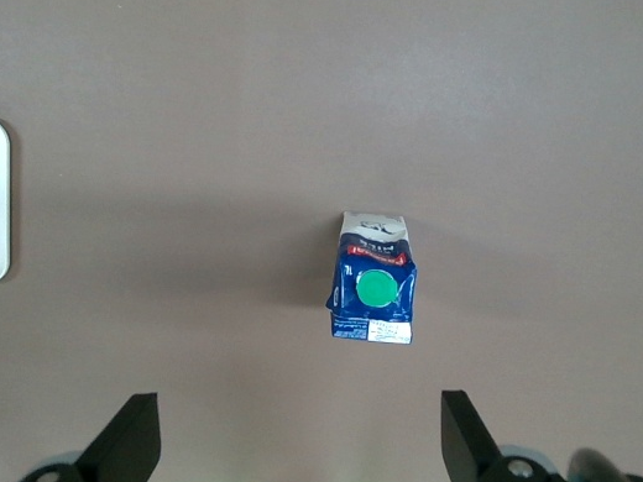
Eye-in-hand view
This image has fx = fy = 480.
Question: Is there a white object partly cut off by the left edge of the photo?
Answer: Yes, a white object is partly in view there.

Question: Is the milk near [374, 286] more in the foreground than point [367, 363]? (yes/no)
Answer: Yes.

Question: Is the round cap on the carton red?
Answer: No, the cap is green.

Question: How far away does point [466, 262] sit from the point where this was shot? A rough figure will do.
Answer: Roughly 608 mm.

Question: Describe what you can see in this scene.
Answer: A small blue and white carton with a green round cap sits on a plain greyish-beige surface. Two dark gripper fingers reach in from the bottom corners, and part of a white object shows at the left edge.

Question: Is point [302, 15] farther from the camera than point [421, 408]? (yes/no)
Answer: No.

